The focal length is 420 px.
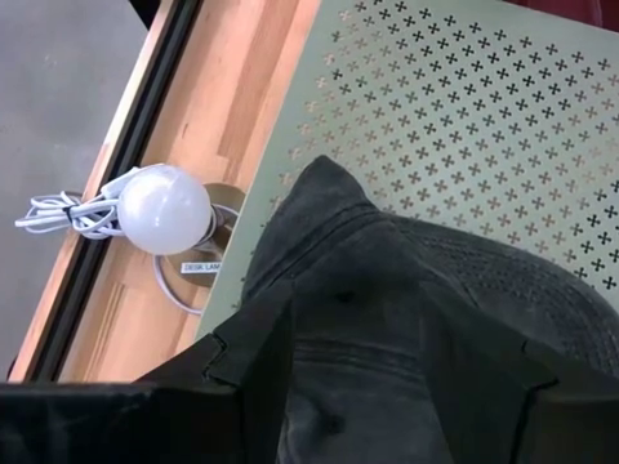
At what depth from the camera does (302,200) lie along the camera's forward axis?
19.0cm

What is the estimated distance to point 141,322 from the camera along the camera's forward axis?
0.385m

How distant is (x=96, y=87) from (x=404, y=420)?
144.7 centimetres

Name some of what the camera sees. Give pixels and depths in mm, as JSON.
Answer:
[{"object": "small bulb lamp", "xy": [164, 210], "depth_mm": 260}, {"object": "cloth", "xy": [352, 348], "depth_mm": 180}]

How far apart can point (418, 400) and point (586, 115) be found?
19.6 cm

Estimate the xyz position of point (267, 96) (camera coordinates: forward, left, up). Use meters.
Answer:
(0.416, 0.041, 0.135)

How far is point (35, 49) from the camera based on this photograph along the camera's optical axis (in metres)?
1.353

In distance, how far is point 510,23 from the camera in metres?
0.256

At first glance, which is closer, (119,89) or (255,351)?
(255,351)

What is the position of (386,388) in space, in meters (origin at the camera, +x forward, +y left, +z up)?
(0.178, -0.033, -0.068)

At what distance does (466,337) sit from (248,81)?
15.53 inches

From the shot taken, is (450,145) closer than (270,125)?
Yes

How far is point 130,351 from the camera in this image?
0.381m

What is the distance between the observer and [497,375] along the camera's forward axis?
0.065 metres

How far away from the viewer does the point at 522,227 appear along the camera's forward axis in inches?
9.22

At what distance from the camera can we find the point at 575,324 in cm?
18.1

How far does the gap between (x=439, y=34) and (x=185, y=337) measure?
12.51 inches

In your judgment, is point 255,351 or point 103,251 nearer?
point 255,351
